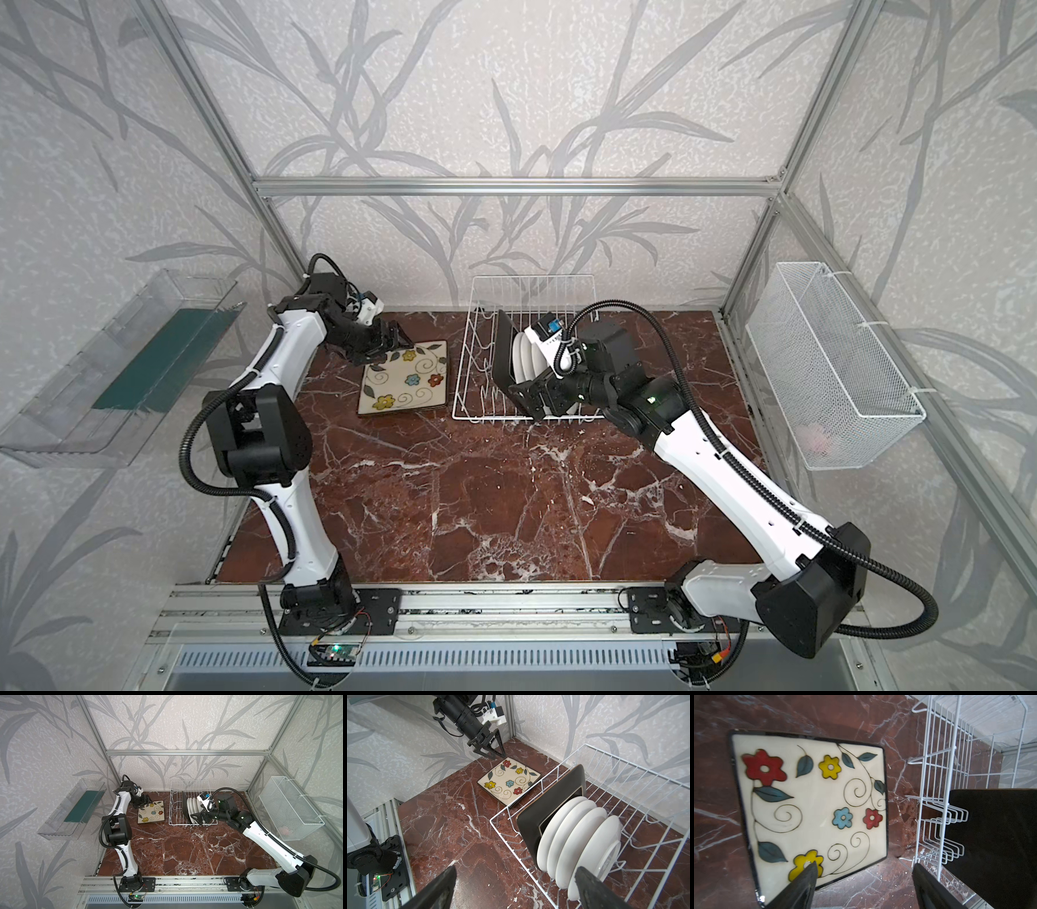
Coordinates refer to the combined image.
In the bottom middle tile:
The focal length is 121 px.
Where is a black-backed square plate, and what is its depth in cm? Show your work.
Position in the image: (551, 798)
Endpoints: (526, 845), (575, 766)
Span in pixels = √((575 - 526)² + (845 - 766)²) = 93 px
True span ≈ 19.3 cm
Distance = focal length · true span / span in pixels = 121 · 19.3 / 93 = 25.1 cm
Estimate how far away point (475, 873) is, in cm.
37.1
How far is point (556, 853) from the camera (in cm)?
23.2
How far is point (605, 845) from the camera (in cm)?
22.1
